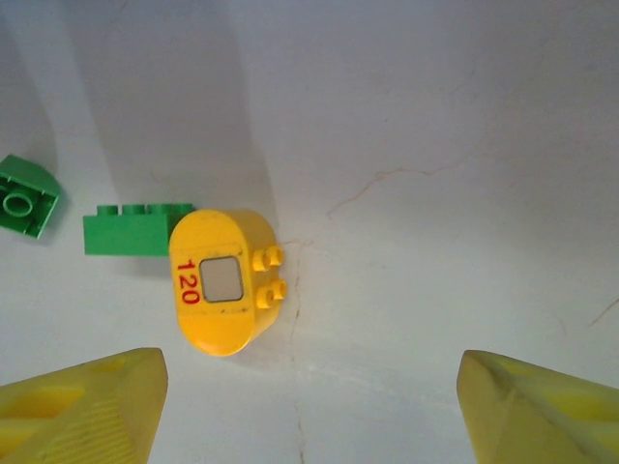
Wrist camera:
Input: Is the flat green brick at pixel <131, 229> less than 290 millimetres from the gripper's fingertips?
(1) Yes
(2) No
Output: (1)
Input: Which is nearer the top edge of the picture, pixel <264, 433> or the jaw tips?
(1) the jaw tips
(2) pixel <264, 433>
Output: (1)
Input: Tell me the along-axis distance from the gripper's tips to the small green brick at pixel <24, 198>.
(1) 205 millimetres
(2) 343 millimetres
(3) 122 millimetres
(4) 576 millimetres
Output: (3)
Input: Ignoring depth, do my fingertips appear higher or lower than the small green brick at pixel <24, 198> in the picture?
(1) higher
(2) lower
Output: (2)
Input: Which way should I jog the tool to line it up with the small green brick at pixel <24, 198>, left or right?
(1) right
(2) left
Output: (2)
